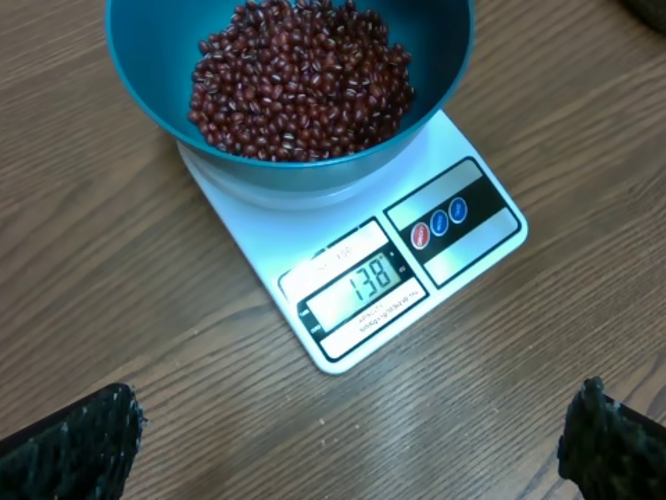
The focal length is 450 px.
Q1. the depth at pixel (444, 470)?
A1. 24.0 cm

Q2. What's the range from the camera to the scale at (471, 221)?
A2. 26.5 cm

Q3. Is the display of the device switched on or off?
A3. The display is switched on and shows a reading.

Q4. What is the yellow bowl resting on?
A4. The bowl is teal, not yellow; it rests on a white scale.

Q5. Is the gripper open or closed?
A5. It is open.

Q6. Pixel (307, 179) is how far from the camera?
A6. 20.1 cm

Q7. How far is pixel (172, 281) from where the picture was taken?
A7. 27.2 cm

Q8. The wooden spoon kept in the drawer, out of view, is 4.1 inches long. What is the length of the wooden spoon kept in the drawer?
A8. 4.1 inches

